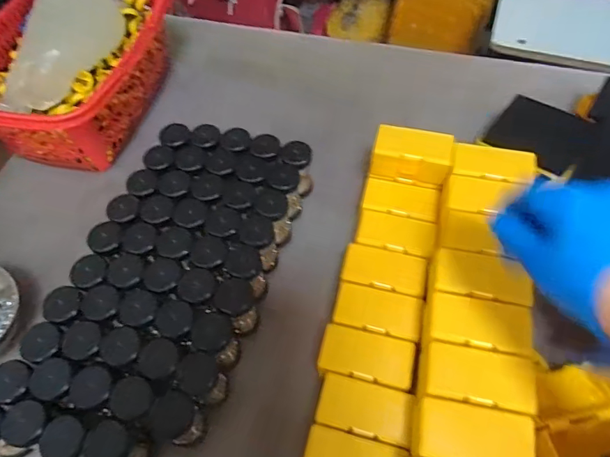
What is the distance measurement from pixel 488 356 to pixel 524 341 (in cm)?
3.4

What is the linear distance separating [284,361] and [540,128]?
40.9cm

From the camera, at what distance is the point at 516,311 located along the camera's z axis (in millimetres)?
374

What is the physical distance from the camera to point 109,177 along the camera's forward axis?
56.5 cm

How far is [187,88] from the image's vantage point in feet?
2.067

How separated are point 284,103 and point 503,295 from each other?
38.5 centimetres

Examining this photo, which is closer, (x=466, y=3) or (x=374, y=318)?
(x=374, y=318)

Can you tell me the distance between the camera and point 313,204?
54.5 centimetres

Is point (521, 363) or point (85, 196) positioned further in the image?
point (85, 196)

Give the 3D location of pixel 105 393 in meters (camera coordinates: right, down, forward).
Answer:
(-0.161, 0.133, 0.363)

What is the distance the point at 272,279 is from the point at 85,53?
0.354 m

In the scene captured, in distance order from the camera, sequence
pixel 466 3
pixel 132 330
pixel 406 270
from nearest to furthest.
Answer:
pixel 132 330, pixel 406 270, pixel 466 3

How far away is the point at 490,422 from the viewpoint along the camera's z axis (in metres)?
0.333

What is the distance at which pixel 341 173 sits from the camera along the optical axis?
1.855 ft

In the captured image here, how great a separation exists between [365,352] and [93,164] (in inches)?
15.51

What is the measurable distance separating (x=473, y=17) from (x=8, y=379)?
1.261 m

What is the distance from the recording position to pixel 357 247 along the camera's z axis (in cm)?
45.8

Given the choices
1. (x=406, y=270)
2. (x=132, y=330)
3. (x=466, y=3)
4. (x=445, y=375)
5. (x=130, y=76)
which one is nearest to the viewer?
(x=445, y=375)

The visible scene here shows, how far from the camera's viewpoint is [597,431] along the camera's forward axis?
0.360m

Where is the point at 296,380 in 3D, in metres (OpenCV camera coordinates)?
(-0.008, 0.142, 0.423)

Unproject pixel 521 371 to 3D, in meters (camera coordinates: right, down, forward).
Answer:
(0.167, 0.110, 0.350)

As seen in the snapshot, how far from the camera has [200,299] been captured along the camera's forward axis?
40.7 centimetres
